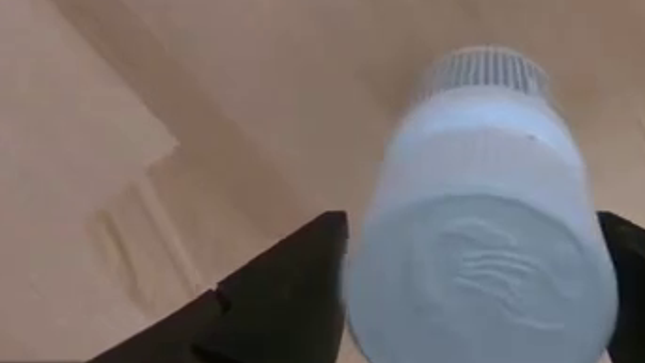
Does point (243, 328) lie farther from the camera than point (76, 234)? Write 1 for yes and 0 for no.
0
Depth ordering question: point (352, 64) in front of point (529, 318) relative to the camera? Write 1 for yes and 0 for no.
0
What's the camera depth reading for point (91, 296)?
18.2 centimetres.
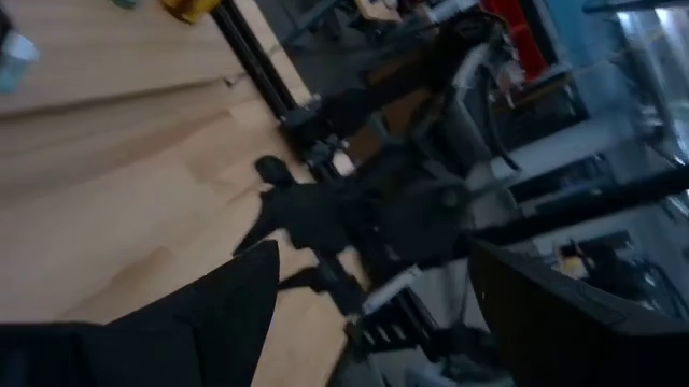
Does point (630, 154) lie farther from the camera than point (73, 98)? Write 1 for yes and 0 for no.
1
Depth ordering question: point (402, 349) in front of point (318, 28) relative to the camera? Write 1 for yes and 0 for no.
1
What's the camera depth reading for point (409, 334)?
86.4 centimetres.
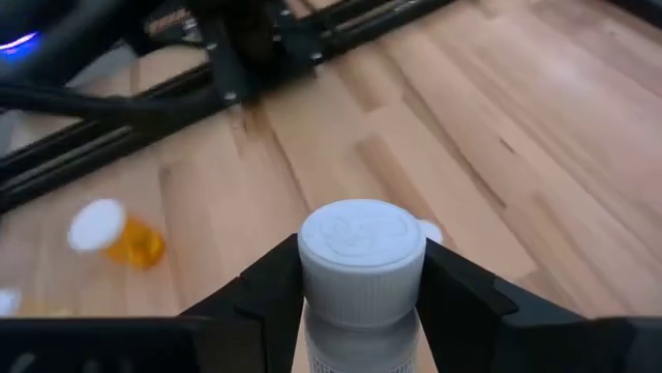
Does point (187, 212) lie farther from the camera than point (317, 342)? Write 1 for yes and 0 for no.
1
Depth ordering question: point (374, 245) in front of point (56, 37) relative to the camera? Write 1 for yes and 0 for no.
1
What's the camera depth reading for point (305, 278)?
8.7 centimetres.
